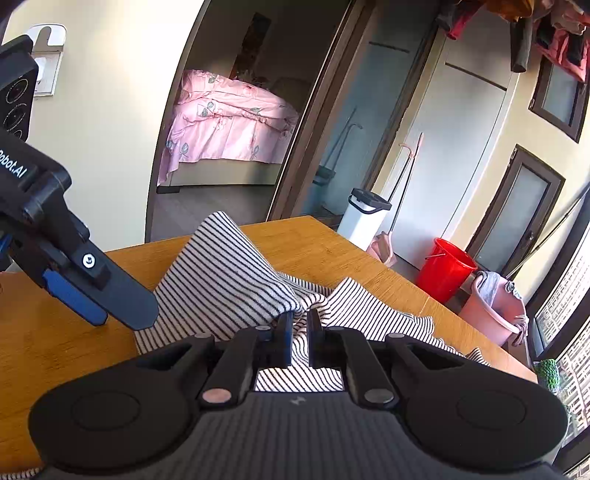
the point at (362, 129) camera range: 6.0 feet
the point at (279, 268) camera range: 1.1 feet
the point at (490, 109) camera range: 4.5 feet
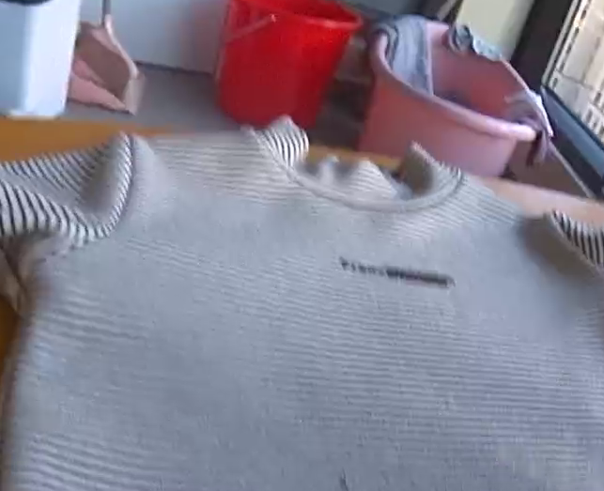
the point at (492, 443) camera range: 0.8 feet
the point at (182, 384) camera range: 0.7 feet
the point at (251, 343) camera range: 0.8 feet
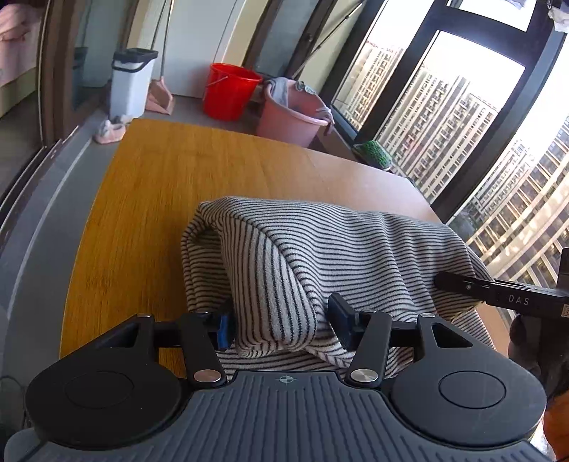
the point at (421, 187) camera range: 3.6 feet
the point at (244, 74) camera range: 5.1 feet
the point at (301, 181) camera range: 1.1 feet
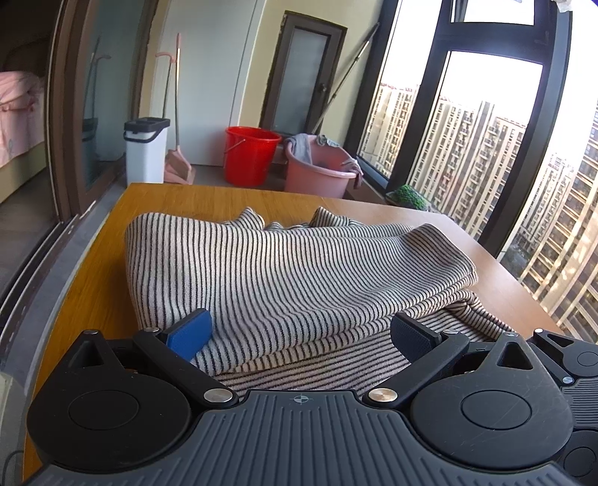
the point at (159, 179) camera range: 4.5 feet
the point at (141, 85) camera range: 4.5 feet
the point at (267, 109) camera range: 5.7 feet
